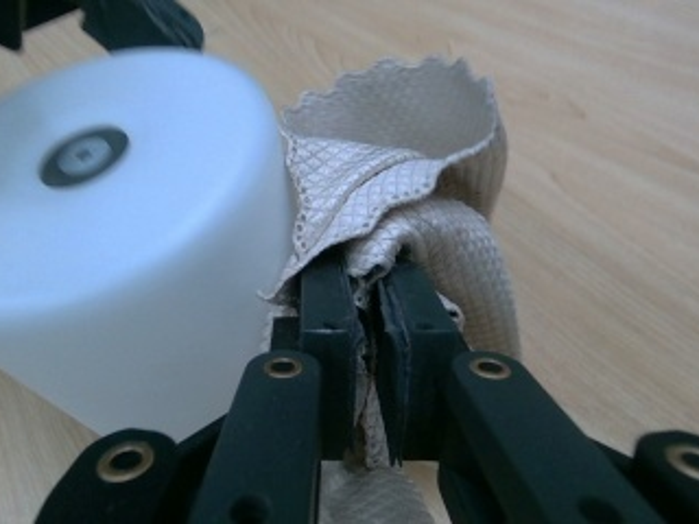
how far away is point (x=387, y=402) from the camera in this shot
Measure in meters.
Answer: Around 0.085 m.
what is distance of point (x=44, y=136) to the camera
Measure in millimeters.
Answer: 101 mm or so.
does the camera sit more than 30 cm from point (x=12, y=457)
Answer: No.
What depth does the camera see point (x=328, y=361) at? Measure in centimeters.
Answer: 7.7 cm, roughly.
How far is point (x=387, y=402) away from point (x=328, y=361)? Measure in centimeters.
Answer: Straight line: 1.6 cm.
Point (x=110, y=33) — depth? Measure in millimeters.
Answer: About 131 mm.
